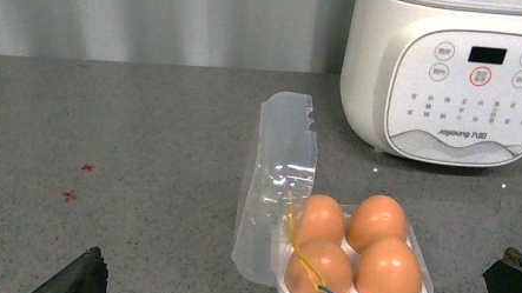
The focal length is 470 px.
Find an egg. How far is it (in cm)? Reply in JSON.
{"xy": [390, 278], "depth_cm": 28.3}
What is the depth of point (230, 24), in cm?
68.4
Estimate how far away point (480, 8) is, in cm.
40.0
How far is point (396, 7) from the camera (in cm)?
42.2
